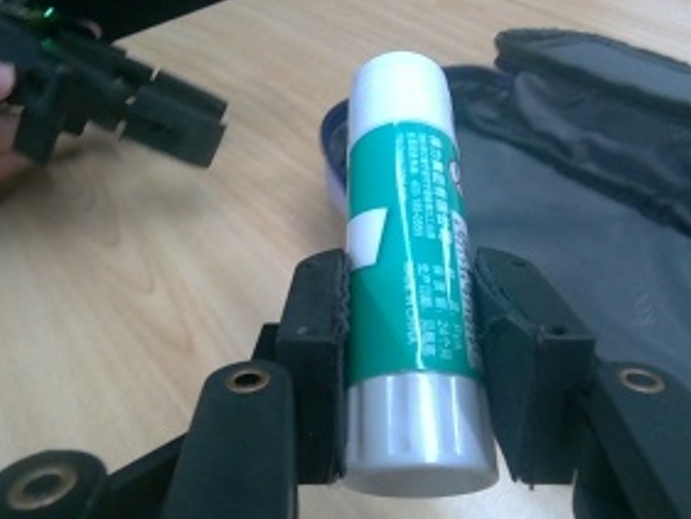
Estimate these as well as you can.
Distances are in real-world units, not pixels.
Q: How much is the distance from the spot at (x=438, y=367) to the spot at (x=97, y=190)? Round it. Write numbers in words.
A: twenty-six centimetres
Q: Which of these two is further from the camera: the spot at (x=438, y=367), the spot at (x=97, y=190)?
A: the spot at (x=97, y=190)
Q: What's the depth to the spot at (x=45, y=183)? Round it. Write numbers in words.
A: thirty centimetres
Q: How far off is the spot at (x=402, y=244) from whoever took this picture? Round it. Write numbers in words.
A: nine centimetres
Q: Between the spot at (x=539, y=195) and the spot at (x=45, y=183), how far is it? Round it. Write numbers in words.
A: twenty-six centimetres
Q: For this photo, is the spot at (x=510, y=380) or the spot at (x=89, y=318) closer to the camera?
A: the spot at (x=510, y=380)
